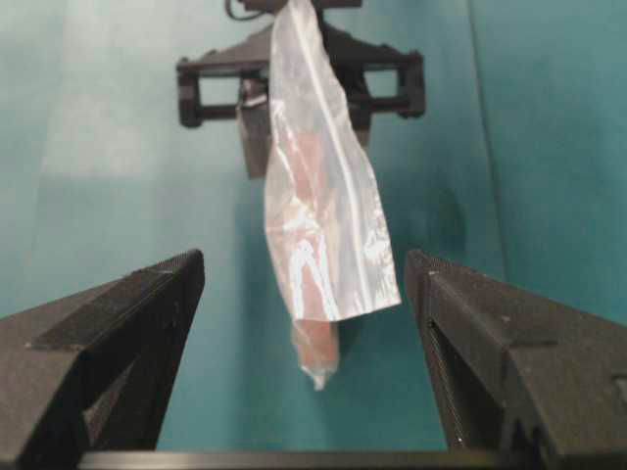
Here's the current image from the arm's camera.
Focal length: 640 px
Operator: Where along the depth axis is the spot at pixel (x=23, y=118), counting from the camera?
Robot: I'd say 15.1 in.
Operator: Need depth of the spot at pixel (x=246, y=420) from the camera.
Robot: The camera is 12.8 in from the spot at pixel (x=246, y=420).
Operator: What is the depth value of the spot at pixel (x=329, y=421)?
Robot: About 12.8 in.
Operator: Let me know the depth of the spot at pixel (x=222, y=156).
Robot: About 14.7 in from the camera.
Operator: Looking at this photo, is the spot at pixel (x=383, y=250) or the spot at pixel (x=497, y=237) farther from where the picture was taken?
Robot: Probably the spot at pixel (x=497, y=237).
